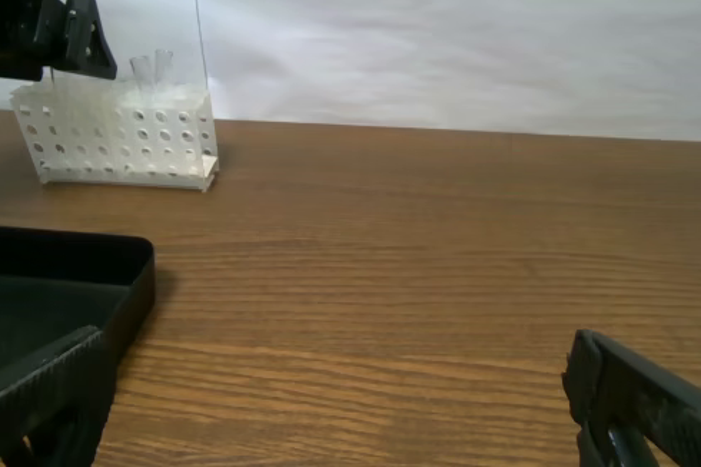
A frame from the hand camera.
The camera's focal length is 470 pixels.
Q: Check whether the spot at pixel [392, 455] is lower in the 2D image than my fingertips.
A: yes
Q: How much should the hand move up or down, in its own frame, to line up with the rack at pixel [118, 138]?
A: down: 7.6 centimeters
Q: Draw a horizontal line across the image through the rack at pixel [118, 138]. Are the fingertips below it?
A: yes
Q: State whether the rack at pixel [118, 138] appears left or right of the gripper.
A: left
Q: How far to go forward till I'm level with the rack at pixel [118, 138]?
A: around 35.3 centimeters
